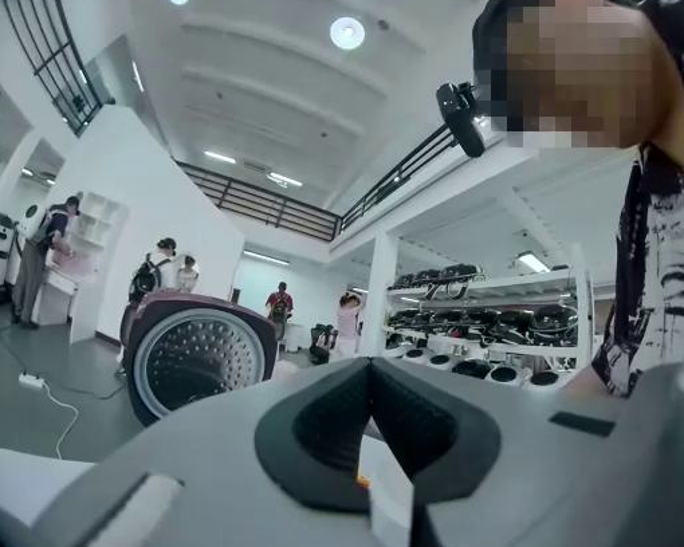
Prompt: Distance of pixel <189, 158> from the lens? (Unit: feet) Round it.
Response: 22

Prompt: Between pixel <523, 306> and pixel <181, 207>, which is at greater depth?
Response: pixel <181, 207>

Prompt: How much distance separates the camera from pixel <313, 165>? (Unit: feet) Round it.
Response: 22

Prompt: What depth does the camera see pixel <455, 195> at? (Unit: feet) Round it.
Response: 5

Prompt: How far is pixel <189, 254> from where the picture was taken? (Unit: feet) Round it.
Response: 8

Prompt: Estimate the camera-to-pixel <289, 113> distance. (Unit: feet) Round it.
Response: 15

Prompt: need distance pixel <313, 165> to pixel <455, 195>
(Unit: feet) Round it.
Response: 21

